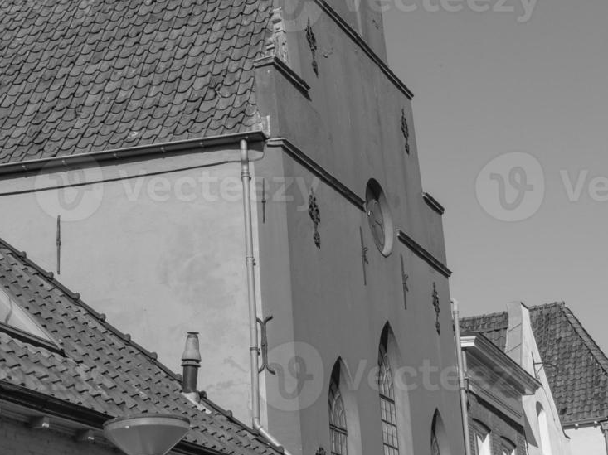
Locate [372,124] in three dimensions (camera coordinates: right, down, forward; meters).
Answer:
(1.10, -1.64, 20.37)

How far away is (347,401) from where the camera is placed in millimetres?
17340

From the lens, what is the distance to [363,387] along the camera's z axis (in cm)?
1783

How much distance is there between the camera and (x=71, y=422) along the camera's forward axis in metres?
10.4

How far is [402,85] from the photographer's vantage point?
2220cm

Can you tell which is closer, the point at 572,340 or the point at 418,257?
the point at 418,257

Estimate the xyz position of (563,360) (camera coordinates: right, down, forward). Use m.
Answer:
(7.31, 3.74, 36.23)

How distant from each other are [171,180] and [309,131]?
2.19 metres

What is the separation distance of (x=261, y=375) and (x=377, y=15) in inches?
342

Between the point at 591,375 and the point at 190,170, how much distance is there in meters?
21.9

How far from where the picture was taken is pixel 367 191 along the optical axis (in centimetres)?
1988

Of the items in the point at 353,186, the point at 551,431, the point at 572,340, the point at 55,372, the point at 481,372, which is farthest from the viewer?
the point at 572,340

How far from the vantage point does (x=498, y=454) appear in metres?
24.8

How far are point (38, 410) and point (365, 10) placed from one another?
12862mm

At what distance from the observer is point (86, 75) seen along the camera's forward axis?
18.4 meters

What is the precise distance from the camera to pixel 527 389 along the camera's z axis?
2703 cm

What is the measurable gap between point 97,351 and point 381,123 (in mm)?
8882

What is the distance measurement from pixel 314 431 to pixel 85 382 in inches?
185

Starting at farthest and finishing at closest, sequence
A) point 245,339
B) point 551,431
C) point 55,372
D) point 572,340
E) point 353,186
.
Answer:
point 572,340 → point 551,431 → point 353,186 → point 245,339 → point 55,372

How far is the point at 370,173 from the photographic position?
1983 centimetres

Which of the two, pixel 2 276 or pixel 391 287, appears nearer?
pixel 2 276

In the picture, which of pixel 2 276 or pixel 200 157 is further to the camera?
pixel 200 157

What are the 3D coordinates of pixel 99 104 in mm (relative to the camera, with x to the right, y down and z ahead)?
(-2844, -1716, 17680)
